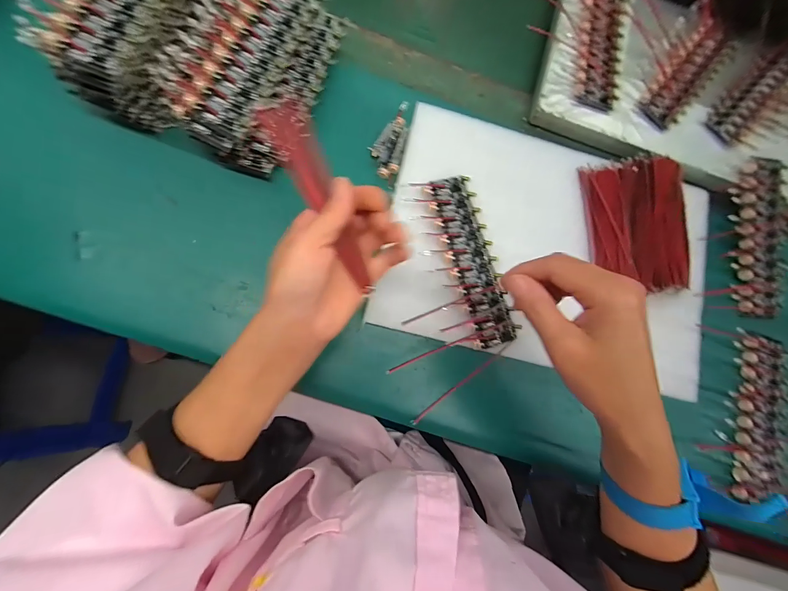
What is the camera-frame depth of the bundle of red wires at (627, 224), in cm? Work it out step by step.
Opposite edges: (650, 156), (650, 291)
True size across the view ≈ 12.8 cm
Size in the image = 291 - 156 = 135 px
Focal length ≈ 350 px
Distance = focal length × true size / size in the image = 350 × 12.8 / 135 = 33.2 cm
